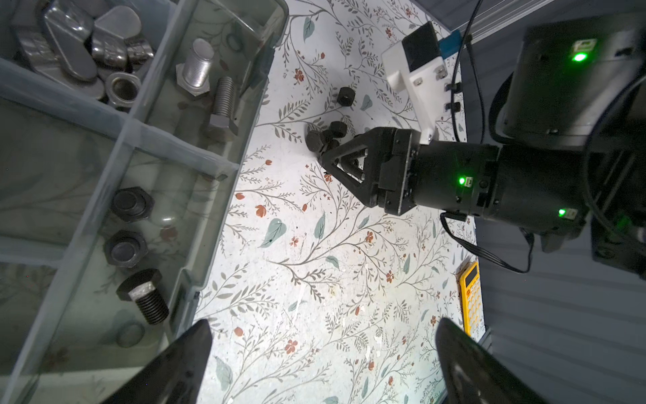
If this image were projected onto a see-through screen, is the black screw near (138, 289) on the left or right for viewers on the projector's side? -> Left.
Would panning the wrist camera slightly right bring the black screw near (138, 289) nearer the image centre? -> No.
